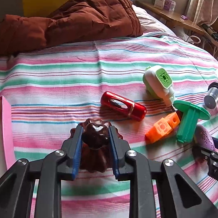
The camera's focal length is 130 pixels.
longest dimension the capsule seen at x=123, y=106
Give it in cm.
7.1
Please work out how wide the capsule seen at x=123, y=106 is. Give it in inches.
1.0
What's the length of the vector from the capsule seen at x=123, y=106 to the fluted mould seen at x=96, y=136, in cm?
9.2
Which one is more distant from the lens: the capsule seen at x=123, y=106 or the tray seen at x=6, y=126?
capsule
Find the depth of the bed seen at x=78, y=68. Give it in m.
0.248
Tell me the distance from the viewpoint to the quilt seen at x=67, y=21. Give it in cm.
26.9
